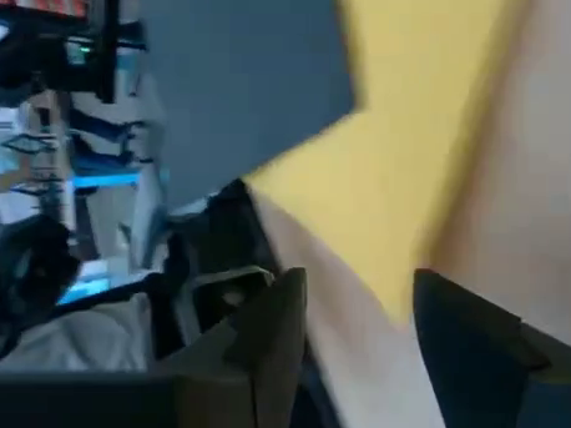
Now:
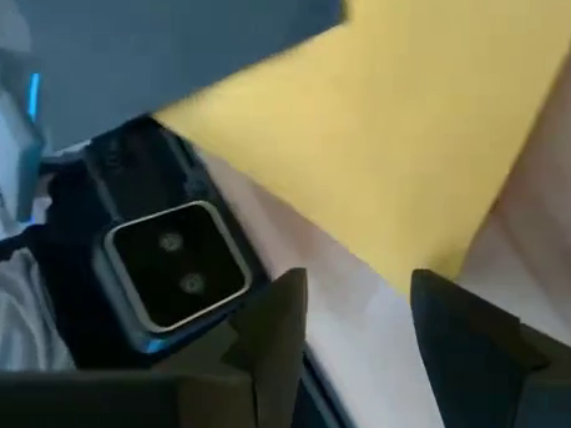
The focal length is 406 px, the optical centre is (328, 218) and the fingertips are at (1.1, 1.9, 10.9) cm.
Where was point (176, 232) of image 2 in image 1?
[239, 290]
